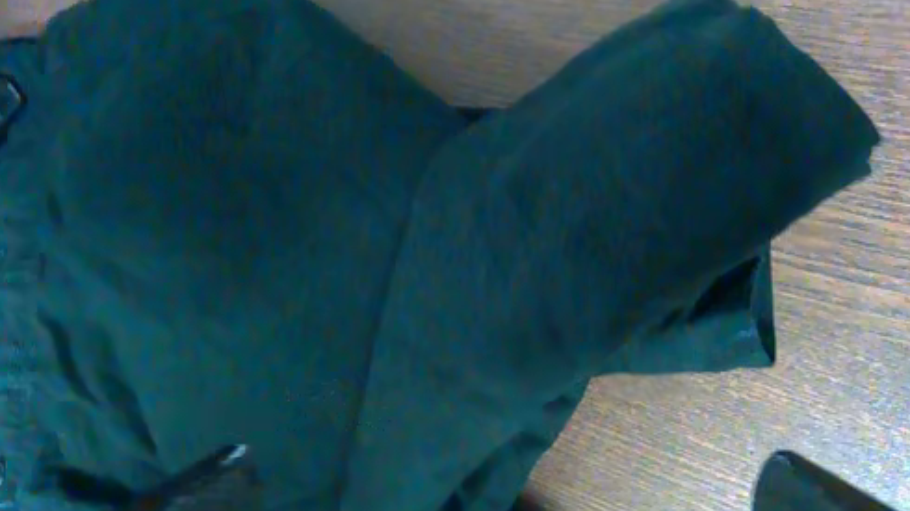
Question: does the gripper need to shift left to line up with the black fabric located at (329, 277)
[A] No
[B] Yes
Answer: [B]

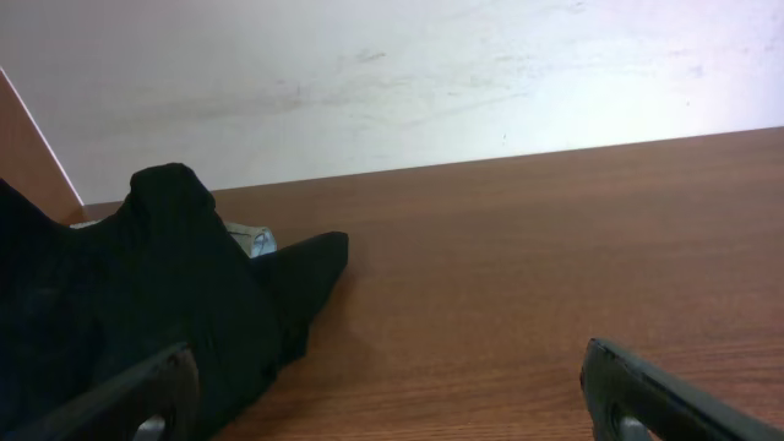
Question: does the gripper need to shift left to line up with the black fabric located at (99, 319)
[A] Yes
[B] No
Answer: [A]

